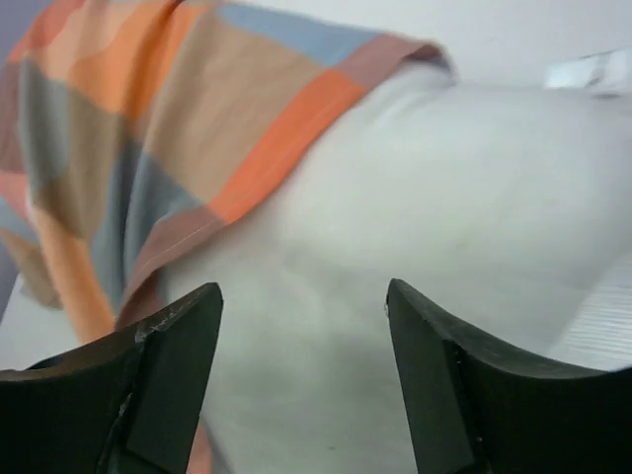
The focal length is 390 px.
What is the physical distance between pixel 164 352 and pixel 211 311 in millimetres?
43

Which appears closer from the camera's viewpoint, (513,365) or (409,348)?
(513,365)

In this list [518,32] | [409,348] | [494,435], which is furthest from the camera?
[518,32]

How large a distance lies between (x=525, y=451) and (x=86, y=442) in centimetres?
7.5

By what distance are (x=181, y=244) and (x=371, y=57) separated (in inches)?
6.19

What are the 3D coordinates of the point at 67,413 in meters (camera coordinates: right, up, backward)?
(-0.041, -0.029, -0.064)

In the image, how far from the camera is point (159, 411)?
99 millimetres

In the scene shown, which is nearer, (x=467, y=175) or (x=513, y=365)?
(x=513, y=365)

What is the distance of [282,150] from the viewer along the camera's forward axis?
0.226 m

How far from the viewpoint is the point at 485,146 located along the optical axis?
7.72 inches

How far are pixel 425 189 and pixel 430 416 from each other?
0.402 ft

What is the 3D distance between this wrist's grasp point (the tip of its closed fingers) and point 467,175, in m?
0.106

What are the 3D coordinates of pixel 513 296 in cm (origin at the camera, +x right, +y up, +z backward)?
(8.9, -2.6, -17.6)

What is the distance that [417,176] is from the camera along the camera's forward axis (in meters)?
0.203

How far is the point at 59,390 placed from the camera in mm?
62

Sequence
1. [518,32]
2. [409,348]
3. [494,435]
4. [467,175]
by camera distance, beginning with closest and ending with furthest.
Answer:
1. [494,435]
2. [409,348]
3. [467,175]
4. [518,32]

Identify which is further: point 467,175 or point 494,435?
point 467,175

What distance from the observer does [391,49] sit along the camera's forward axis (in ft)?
0.758

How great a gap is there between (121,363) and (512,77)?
0.379 metres

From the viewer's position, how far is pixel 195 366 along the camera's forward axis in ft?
0.415

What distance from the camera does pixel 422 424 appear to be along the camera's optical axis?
118 mm

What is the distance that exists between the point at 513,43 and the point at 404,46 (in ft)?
0.615

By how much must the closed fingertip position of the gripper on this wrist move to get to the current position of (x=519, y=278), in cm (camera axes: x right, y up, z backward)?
(9.7, 0.1, -2.8)

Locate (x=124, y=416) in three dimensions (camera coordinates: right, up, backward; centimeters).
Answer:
(-4.1, -3.8, -8.3)

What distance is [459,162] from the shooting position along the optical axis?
0.198 meters

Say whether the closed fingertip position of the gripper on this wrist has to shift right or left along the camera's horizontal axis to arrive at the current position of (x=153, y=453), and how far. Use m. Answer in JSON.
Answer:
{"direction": "left", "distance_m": 0.036}

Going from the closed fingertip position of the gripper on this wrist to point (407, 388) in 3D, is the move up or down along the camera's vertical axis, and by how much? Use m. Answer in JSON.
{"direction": "down", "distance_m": 0.034}
